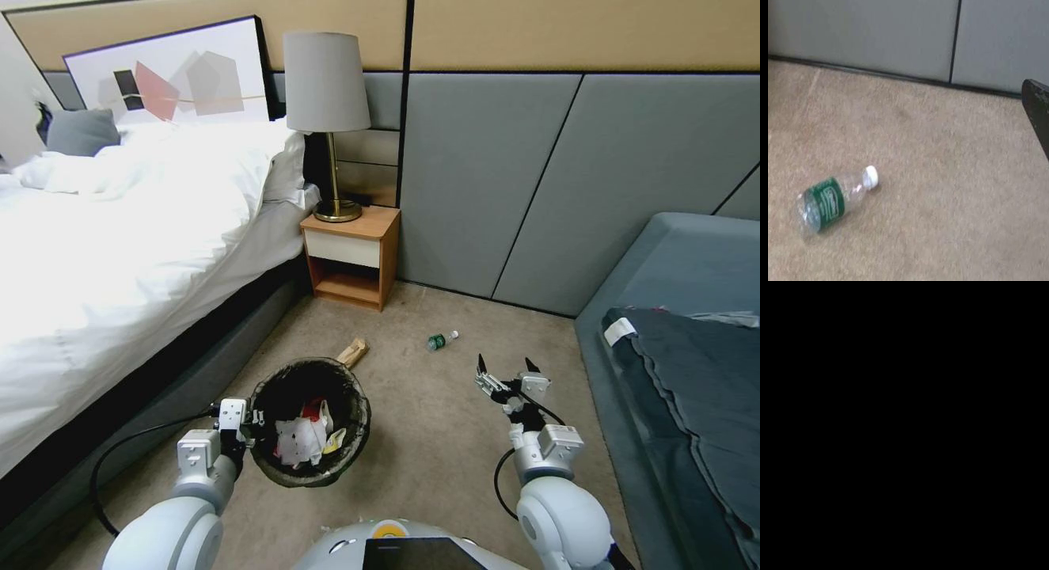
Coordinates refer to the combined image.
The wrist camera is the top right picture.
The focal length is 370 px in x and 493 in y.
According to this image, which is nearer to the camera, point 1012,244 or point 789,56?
point 1012,244

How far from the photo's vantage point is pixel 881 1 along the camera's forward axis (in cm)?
92.8

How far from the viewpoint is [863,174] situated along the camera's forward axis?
2.446ft

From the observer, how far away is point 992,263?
2.228ft

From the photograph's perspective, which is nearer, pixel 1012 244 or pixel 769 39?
pixel 1012 244

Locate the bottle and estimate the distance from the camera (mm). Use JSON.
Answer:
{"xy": [831, 198], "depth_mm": 660}

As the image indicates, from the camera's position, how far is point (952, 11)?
92.9 centimetres

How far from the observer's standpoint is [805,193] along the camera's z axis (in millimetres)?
650

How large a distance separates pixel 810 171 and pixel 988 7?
1.686 ft

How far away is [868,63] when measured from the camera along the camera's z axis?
1012mm

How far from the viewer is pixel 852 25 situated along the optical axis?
0.96 meters

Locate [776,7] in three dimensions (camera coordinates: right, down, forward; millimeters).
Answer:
(-358, -272, 955)

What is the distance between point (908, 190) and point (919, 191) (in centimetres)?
2.3

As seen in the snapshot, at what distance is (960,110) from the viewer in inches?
37.75

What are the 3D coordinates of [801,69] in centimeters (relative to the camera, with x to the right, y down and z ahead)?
(-30.0, -14.8, 100.3)

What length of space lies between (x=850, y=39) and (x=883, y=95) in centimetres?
15.2

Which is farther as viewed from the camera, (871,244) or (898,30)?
(898,30)

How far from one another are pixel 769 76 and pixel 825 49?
0.16 metres
